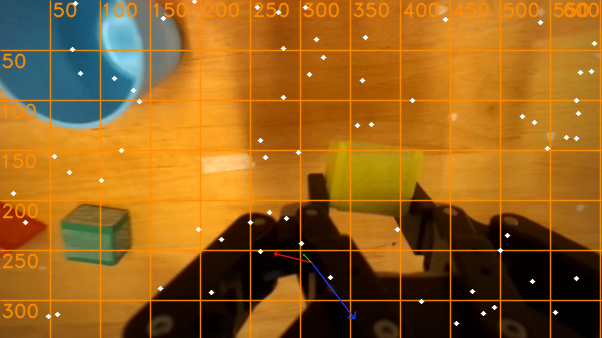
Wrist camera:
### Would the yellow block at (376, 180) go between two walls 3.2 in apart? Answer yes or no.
Yes

